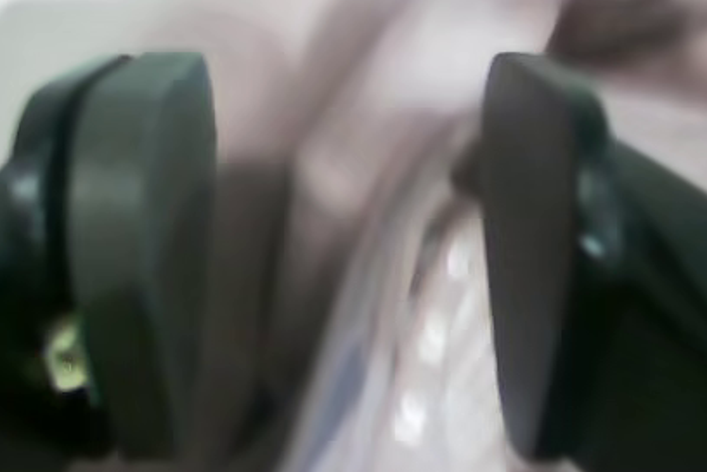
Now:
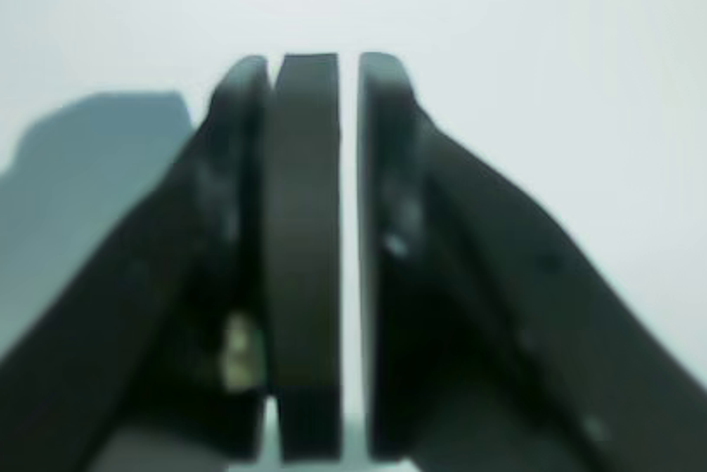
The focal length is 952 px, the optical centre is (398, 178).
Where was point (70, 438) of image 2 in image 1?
on the gripper
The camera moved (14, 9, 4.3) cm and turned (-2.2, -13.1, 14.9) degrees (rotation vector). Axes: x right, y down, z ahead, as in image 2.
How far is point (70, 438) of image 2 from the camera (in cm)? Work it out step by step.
Same point in image 1: it moves with the camera, so can't triangulate
Depth ≈ 6.4 cm
